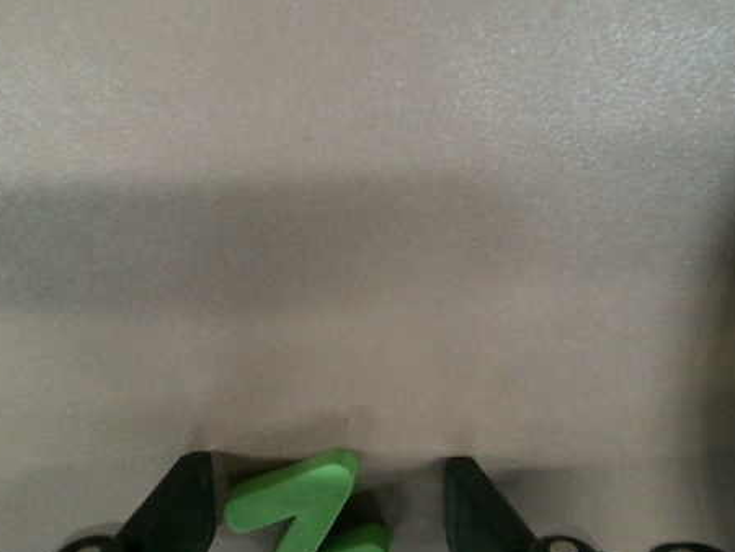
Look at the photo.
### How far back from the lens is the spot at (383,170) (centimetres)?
13.8

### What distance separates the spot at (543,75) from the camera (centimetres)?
13.2

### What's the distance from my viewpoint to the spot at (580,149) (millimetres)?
134

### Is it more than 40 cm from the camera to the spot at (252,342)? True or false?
false

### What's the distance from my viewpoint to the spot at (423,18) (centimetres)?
13.1

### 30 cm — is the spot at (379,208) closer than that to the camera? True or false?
true

